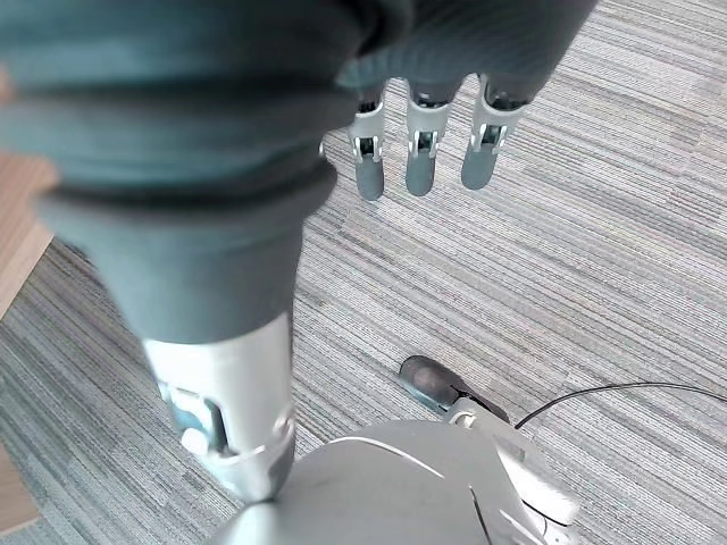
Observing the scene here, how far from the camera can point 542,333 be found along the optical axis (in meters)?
0.565

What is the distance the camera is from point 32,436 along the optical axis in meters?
0.805

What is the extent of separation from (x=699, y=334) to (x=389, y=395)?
464 mm

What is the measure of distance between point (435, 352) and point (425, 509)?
0.480 m

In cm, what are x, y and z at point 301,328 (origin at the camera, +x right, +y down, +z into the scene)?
(-8.0, 6.9, 63.1)

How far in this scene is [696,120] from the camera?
563mm

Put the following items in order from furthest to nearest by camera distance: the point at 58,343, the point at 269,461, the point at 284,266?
1. the point at 58,343
2. the point at 269,461
3. the point at 284,266

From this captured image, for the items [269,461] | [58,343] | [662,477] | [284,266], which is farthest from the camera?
[58,343]

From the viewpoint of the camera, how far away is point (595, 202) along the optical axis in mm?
573

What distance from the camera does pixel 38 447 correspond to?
0.798m

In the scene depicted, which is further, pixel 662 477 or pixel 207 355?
pixel 662 477

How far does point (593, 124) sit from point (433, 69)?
68.0cm

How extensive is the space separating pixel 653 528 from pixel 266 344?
72.2 cm

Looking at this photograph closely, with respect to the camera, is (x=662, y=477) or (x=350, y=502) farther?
(x=662, y=477)

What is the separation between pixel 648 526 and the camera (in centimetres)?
51.4

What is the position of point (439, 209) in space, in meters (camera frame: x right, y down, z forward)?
(0.160, -0.140, 0.623)

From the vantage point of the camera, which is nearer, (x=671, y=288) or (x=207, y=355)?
(x=207, y=355)

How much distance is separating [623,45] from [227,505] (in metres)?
1.056

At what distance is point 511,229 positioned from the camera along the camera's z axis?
1.951 feet

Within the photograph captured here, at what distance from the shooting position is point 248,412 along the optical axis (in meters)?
0.072

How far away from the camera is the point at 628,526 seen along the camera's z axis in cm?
52.2

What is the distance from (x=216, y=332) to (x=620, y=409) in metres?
0.635

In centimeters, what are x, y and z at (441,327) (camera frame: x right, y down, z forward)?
(15.6, 6.2, 59.0)
